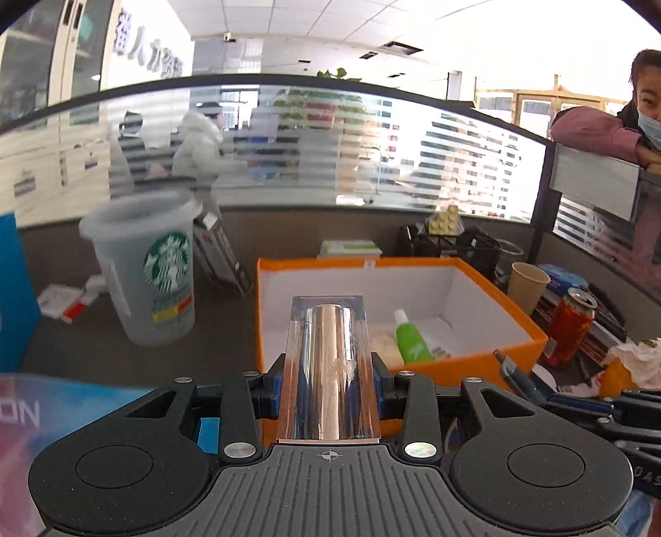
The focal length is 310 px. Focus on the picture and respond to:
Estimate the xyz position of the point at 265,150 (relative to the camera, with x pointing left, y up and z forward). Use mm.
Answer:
(107, 214, 452)

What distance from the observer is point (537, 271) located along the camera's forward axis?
47.3 cm

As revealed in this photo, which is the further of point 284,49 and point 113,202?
point 284,49

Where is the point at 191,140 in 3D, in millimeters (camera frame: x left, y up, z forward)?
(223, 229, 414)

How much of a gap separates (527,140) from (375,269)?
1.663ft

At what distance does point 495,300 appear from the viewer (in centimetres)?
35.6

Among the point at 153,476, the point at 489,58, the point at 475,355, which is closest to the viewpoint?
the point at 153,476

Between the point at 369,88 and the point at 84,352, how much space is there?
594 millimetres

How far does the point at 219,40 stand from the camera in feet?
11.015

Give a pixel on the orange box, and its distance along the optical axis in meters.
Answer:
(516, 330), 0.313 meters

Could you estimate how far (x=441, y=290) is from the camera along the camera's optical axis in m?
0.449

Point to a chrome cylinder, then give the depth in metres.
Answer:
[328,359], 0.121 metres

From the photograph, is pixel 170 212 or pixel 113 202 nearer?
pixel 170 212

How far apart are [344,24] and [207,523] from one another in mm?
4629

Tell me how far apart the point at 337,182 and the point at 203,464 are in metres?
0.501

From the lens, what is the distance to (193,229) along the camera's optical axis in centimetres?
39.1

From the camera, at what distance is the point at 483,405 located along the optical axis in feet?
0.233

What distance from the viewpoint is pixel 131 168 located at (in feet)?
1.326

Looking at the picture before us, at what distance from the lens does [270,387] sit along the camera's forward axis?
10.2 centimetres

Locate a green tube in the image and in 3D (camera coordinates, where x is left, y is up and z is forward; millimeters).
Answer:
[410,338], at (-95, -64, 359)
